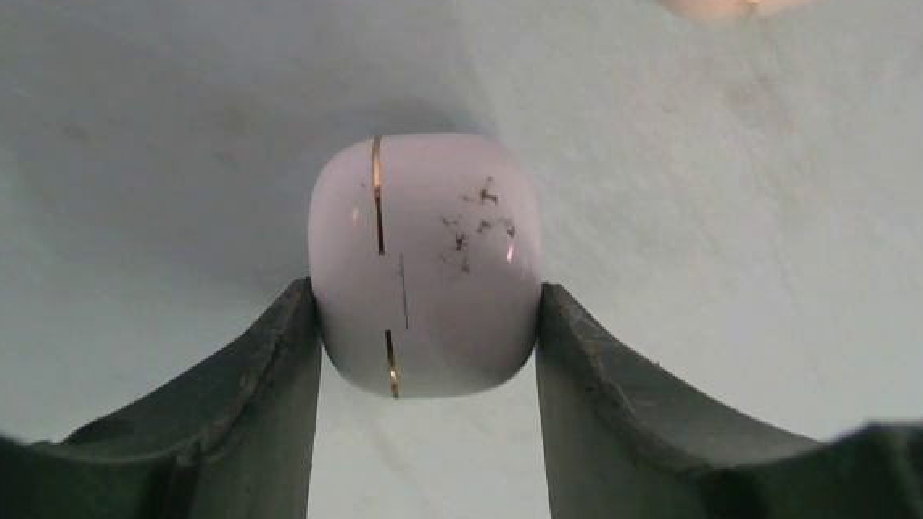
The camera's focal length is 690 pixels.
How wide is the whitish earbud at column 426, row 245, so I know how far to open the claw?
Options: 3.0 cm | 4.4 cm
4.4 cm
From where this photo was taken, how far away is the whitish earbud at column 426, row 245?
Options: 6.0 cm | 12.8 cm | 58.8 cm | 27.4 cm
12.8 cm
